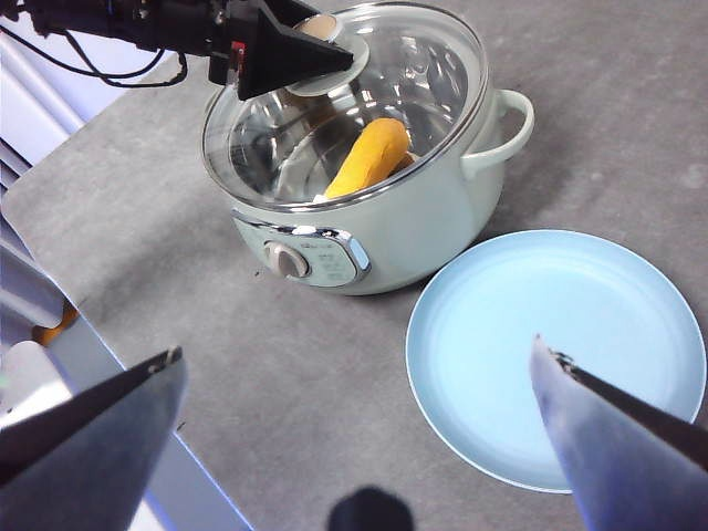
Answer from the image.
Depth comparison of the spot at pixel 539,41 and the steamer near 376,232: the farther is the spot at pixel 539,41.
From where the picture was taken, the tabletop near 199,331 is about 488mm away.
From the lens, the plate near 509,321 is about 397mm away.
Between the spot at pixel 224,129 and the spot at pixel 374,510, the one that lies farther from the camera is the spot at pixel 224,129.
Going straight from the tabletop near 199,331 to the plate near 509,321 covers 291mm.
From where the picture was taken, the spot at pixel 310,471 is about 380mm away.
